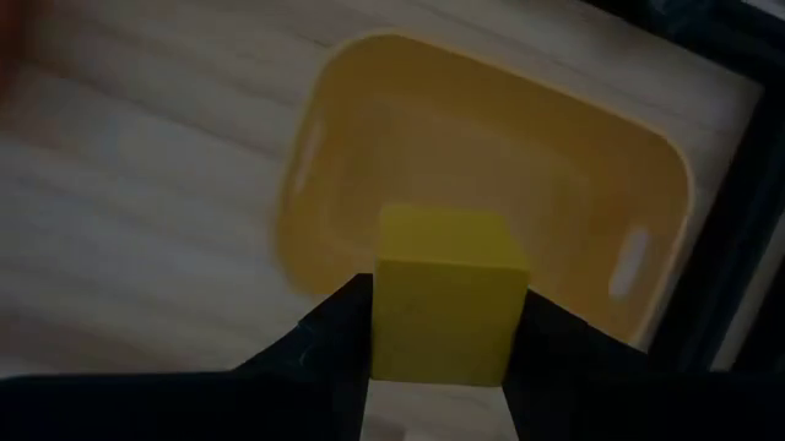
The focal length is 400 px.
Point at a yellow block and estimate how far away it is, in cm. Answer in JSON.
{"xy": [450, 279], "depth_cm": 7.8}
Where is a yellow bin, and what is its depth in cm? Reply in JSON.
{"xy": [434, 130], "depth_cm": 20.2}
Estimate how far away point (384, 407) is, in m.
0.22
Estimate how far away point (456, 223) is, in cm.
9.5
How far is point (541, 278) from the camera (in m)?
0.21
